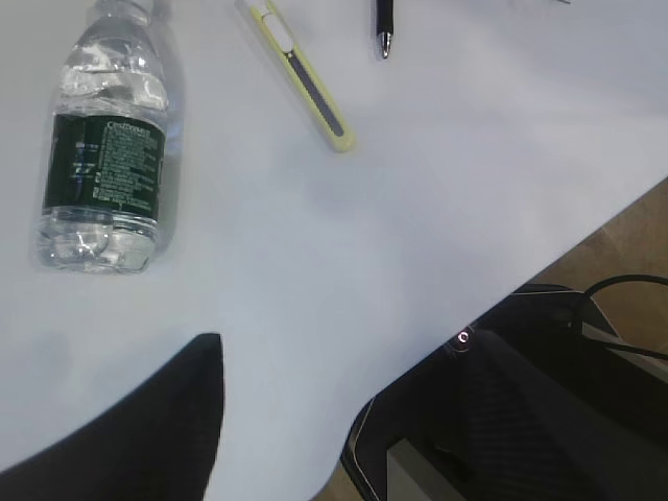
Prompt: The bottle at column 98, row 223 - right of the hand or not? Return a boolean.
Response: False

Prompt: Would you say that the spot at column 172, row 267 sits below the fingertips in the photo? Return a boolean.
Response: False

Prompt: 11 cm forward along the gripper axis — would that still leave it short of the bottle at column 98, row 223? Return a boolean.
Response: True

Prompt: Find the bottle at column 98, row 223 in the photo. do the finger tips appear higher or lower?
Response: Lower

